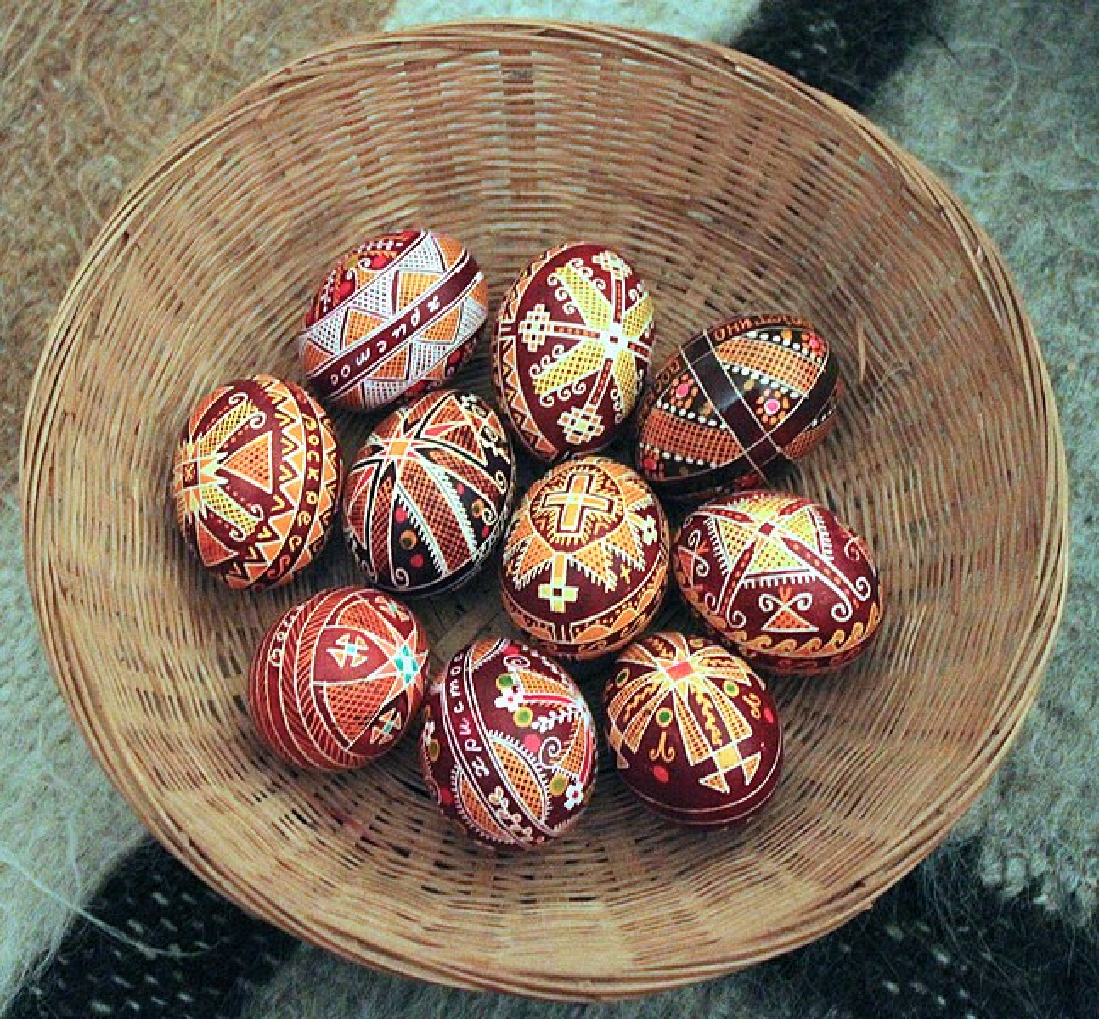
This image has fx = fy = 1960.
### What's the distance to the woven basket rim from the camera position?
Roughly 53.7 centimetres from the viewpoint.

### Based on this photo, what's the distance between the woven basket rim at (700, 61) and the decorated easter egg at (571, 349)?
About 8.9 centimetres.

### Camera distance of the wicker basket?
Estimated at 57.5 centimetres.

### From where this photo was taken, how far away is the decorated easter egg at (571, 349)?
Roughly 52.0 centimetres.

